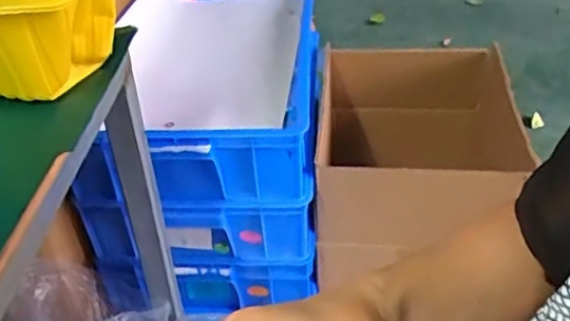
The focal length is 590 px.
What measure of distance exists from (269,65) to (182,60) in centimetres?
20.4

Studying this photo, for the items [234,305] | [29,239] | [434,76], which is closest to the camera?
[29,239]

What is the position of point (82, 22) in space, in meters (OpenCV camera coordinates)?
(-0.205, -0.139, 0.601)

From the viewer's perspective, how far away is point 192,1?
1.309m

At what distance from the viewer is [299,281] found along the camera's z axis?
1076 millimetres

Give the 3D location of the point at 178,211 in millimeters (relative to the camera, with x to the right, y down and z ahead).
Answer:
(-173, 84, 970)

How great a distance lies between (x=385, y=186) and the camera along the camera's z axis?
1006mm

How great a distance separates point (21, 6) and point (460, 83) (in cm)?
111.6

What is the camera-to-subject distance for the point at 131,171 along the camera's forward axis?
87.6 cm

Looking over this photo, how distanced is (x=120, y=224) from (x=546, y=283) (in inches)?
31.38

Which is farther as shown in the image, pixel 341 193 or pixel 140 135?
pixel 341 193

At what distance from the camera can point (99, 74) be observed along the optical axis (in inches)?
25.77

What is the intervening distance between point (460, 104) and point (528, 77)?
78.9cm

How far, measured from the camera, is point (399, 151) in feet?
4.759

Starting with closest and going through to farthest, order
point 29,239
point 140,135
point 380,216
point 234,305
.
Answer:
point 29,239, point 140,135, point 380,216, point 234,305

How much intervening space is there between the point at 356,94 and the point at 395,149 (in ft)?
0.586

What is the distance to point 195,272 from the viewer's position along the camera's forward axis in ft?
3.468

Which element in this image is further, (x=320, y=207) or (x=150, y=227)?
(x=320, y=207)

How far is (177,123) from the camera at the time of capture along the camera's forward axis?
1245mm

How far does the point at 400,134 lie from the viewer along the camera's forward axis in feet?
4.726

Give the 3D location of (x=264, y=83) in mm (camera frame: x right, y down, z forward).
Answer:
(-46, -171, 1328)

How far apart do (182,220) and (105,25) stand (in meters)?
0.434

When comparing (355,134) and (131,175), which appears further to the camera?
(355,134)
